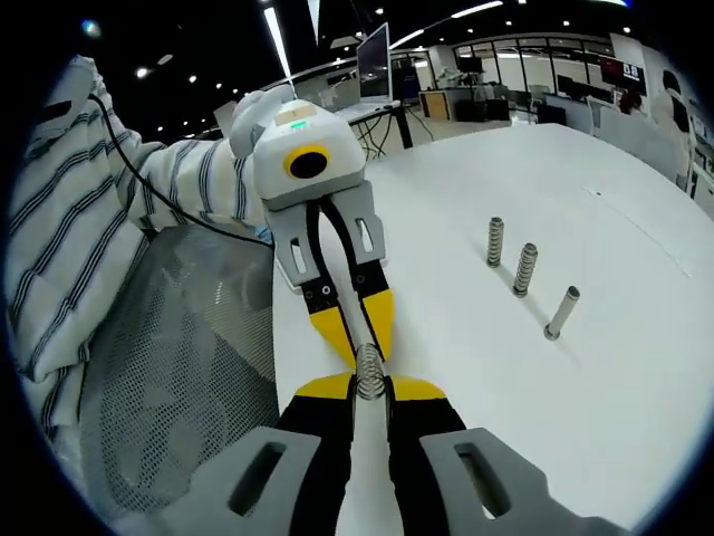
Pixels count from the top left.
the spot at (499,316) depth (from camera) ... 19.4 cm
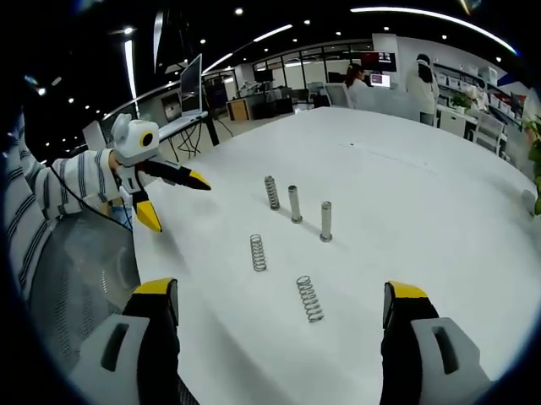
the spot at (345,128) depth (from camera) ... 60.7 cm
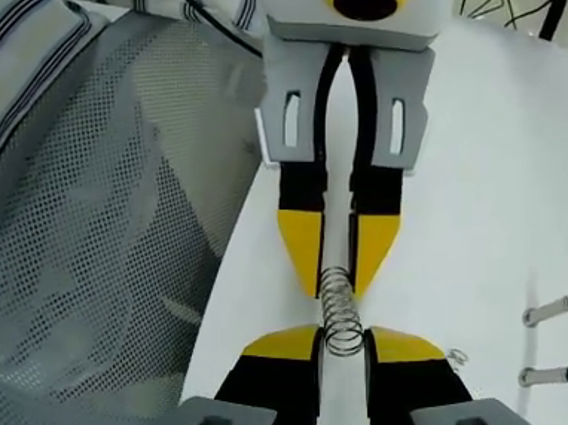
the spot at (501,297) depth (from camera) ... 20.3 cm
